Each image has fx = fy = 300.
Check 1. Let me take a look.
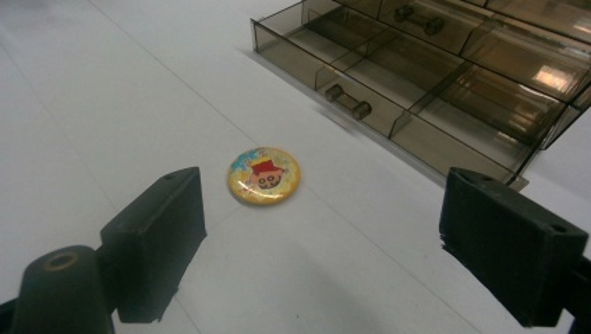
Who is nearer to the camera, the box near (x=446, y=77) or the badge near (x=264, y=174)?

The badge

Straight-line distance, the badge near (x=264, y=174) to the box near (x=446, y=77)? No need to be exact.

16 centimeters

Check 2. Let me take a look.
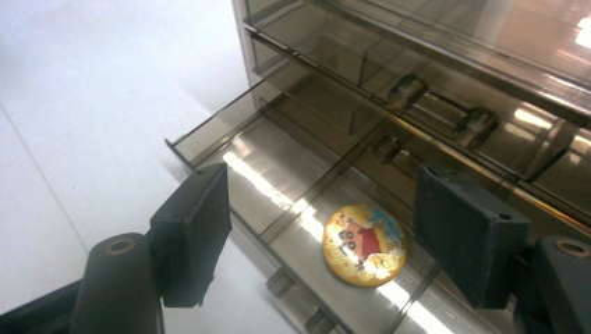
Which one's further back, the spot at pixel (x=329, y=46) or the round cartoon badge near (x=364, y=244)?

The round cartoon badge near (x=364, y=244)

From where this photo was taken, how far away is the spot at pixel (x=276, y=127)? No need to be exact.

21 centimeters

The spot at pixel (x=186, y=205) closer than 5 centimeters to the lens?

Nope

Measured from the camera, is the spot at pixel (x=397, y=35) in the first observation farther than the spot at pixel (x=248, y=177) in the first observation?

Yep

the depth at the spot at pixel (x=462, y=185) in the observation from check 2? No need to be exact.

8 centimeters

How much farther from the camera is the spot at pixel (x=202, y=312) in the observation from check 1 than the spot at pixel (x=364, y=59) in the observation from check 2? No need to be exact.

2 centimeters

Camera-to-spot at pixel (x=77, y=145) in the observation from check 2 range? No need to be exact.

21 centimeters

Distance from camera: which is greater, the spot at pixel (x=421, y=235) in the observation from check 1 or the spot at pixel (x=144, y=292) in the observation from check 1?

The spot at pixel (x=421, y=235) in the observation from check 1

